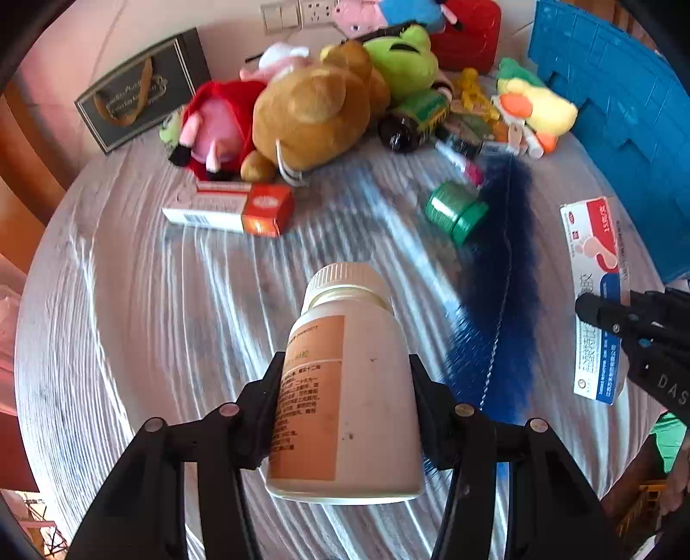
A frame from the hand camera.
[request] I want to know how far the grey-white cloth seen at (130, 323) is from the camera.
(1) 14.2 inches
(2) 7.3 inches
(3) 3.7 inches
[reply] 2
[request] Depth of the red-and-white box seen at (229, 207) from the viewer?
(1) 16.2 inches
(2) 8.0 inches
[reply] 2
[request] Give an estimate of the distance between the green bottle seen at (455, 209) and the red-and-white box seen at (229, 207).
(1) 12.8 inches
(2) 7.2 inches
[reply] 2
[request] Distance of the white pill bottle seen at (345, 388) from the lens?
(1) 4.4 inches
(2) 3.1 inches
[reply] 2
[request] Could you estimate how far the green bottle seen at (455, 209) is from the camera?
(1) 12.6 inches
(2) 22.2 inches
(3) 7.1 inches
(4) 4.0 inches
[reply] 3
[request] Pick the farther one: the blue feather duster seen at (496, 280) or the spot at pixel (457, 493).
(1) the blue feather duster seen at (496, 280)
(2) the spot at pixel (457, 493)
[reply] 1
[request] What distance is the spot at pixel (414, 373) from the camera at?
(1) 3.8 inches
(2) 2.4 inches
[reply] 1
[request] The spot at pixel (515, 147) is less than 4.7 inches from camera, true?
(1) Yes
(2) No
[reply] 2
